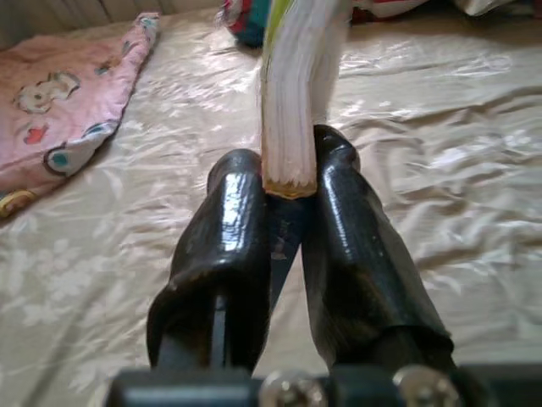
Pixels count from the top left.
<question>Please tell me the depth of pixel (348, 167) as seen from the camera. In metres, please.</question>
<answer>0.07 m</answer>
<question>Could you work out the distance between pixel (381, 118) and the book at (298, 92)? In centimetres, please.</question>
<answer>66 cm</answer>
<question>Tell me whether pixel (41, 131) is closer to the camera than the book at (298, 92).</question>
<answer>No</answer>
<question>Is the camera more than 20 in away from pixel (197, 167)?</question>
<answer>Yes</answer>
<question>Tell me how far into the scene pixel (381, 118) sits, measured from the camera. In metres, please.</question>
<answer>0.68 m</answer>
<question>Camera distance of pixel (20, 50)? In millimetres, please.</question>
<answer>1115 mm</answer>
